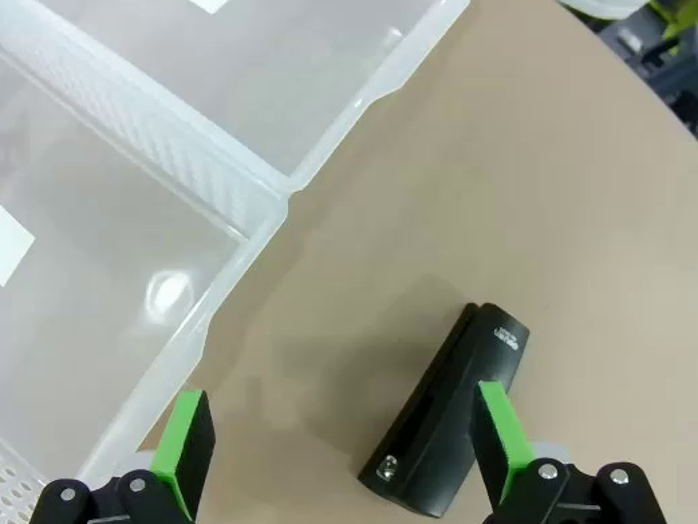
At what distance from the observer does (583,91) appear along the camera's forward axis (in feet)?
1.042

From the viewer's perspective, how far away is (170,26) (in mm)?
266

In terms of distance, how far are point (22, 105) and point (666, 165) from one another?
463 millimetres

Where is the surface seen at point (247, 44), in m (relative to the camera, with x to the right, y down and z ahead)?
(-0.062, -0.133, 0.273)

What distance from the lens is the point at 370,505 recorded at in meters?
0.251

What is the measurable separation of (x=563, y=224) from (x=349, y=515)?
0.223m

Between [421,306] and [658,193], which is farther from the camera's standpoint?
[658,193]

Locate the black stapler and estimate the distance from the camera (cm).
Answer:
(446, 416), 21.9 cm

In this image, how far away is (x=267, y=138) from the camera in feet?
0.879

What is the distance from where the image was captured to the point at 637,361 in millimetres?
296

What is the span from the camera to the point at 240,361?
0.250 m

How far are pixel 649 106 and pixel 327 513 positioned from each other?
38.0 centimetres

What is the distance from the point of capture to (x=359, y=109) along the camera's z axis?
0.667 ft

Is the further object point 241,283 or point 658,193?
point 658,193

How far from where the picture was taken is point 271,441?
24.7 centimetres

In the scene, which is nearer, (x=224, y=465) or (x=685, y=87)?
(x=224, y=465)

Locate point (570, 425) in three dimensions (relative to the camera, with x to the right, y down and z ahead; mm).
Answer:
(143, 105, 280)

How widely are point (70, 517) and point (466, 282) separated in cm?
24.2
